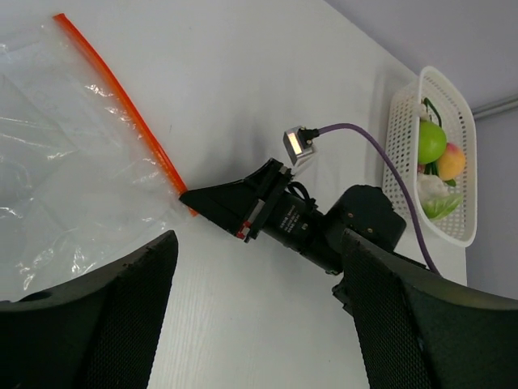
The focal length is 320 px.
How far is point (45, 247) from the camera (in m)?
0.302
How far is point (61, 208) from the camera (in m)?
0.313
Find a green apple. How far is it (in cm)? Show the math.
Location: (432, 135)
Edges: (431, 162), (433, 123)
Size in pixels = √((433 - 431)² + (162 - 123)²) = 39 px
Actual size ≈ 7.2 cm
Depth = focal length × actual size / size in pixels = 320 × 7.2 / 39 = 59.1 cm
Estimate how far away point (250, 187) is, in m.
0.351
